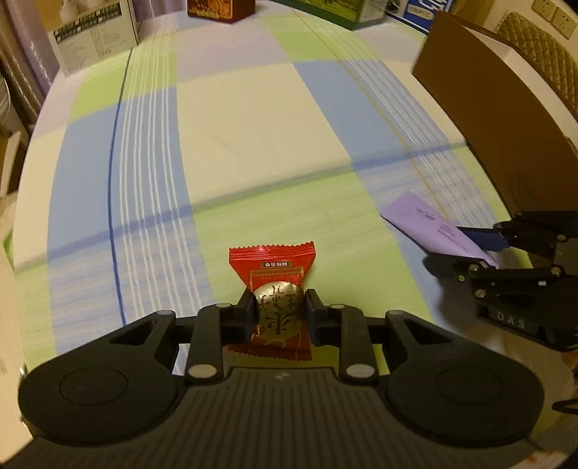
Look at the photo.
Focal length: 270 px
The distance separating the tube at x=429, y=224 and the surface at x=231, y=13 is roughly 39.9 centimetres.
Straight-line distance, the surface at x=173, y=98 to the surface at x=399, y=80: 28.5 centimetres.
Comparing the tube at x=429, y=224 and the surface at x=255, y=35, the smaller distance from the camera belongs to the tube at x=429, y=224.
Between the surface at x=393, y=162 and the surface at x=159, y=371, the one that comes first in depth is the surface at x=159, y=371.
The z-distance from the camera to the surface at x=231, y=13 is 30.9 centimetres.
